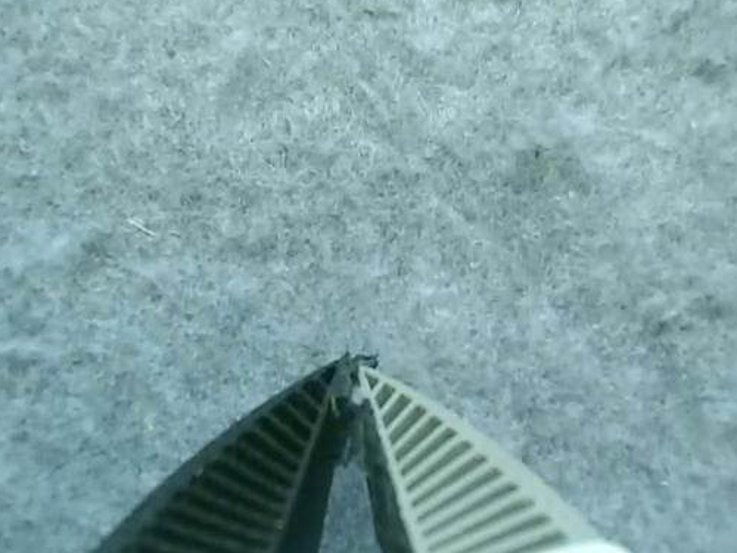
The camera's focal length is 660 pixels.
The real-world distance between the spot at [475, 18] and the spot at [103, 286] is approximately 100 mm.
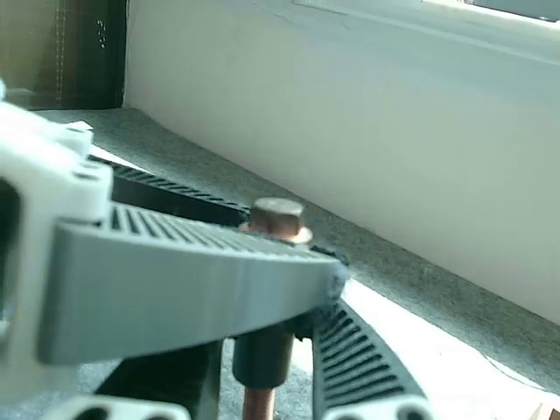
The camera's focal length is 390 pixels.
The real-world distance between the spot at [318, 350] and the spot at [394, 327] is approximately 285 mm.
